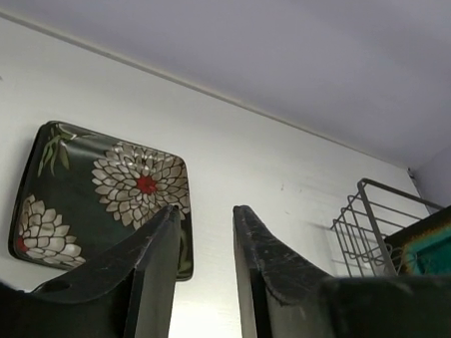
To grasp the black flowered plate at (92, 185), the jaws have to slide left.
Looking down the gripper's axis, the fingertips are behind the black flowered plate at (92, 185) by 19.3 centimeters.
